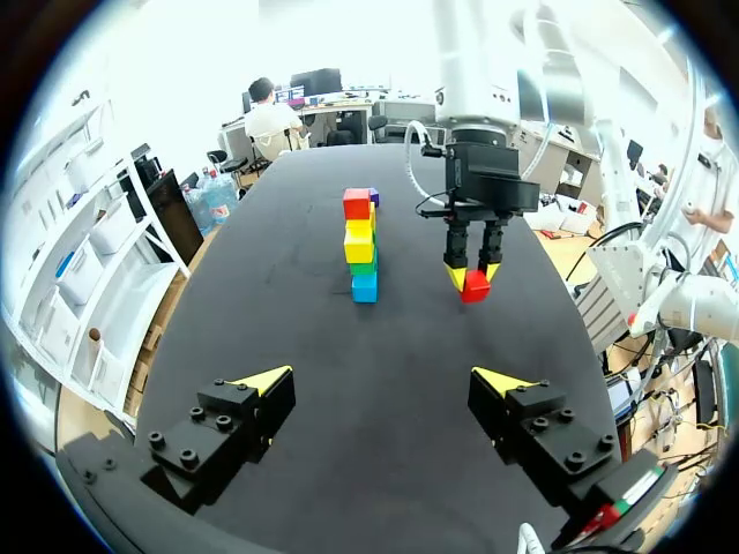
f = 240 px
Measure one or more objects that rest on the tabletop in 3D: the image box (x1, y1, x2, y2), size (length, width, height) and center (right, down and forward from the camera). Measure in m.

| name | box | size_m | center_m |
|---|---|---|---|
| blue cube | [351, 271, 378, 304] | [0.031, 0.021, 0.036] | [-0.005, 0.017, 0.319] |

